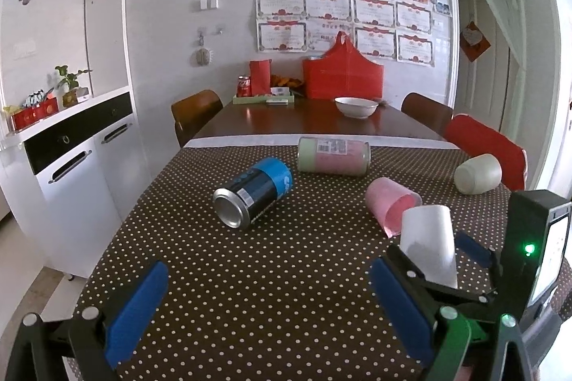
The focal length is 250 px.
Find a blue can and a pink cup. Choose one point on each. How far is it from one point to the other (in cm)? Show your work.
Blue can: at (244, 199), depth ≈ 31.5 cm
Pink cup: at (388, 199), depth ≈ 30.5 cm
Difference across the image ≈ 19.1 cm
Depth difference = 31.5 - 30.5 = 1.0 cm
Total distance = √(difference across the image² + depth difference²) = √(19.1² + 1.0²) = 19.1 cm
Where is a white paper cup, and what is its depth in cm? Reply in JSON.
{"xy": [426, 252], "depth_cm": 18.3}
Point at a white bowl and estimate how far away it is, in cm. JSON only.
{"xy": [354, 108], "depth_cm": 84.2}
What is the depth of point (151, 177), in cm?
171.8
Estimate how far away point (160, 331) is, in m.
0.204
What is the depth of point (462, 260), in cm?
25.5
